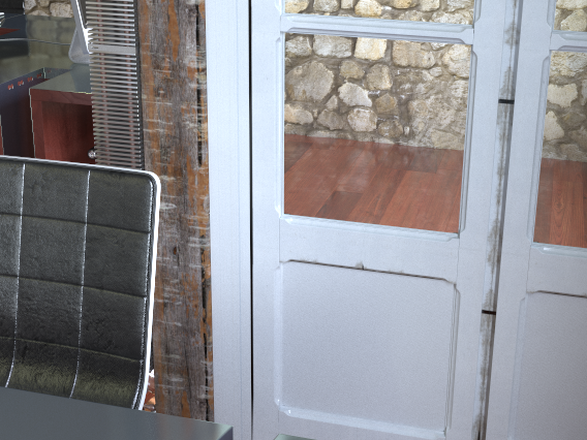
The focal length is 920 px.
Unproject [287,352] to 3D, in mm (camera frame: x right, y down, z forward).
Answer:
(-12, 312, 2187)

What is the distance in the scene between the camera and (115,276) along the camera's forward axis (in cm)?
179

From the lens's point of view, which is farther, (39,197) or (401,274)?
(401,274)

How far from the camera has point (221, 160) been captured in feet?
6.68

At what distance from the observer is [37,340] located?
6.10 feet

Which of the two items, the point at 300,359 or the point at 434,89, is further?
the point at 300,359

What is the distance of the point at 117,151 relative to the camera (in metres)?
2.09

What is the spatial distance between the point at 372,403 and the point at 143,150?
2.60 feet

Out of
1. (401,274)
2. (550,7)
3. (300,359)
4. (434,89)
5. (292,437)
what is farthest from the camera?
(300,359)

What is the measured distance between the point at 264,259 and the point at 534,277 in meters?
0.60

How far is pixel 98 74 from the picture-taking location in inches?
79.7

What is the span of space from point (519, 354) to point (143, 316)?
82 cm

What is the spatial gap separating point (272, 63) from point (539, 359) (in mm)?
871

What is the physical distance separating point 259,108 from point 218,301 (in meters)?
0.49

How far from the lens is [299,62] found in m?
1.92

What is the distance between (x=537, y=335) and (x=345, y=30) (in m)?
0.78

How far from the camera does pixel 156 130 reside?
2.05 metres

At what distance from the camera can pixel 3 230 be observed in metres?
1.84

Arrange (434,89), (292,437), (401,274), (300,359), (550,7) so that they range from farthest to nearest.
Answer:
(300,359)
(401,274)
(434,89)
(550,7)
(292,437)

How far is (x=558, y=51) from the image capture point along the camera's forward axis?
69.1 inches

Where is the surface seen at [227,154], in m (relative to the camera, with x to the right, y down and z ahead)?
(-0.14, -0.15, 2.02)

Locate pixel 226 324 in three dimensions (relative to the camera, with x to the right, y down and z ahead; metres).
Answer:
(-0.16, 0.25, 2.19)

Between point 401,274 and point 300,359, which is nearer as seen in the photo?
point 401,274
